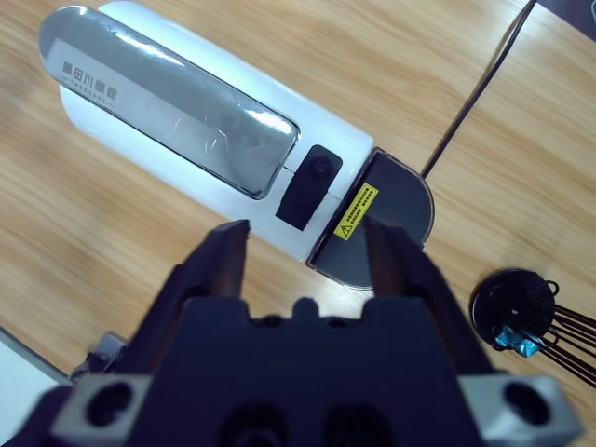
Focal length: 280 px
width of the black button? (in millimeters) Reply in plain English.
Answer:
Best guess: 21 millimetres.
The black button, length end to end? (in millimeters) Reply in plain English.
Answer:
I'd put the black button at 47 millimetres.
Measure the straight-line distance from the machine at x=187, y=122 to the black button at x=312, y=182. (in millimeters) Reply in plain English.
Answer:
Best guess: 81 millimetres.
I want to know how far the black button is from the camera. (in millimeters) Reply in plain English.
Answer:
It's about 159 millimetres away.
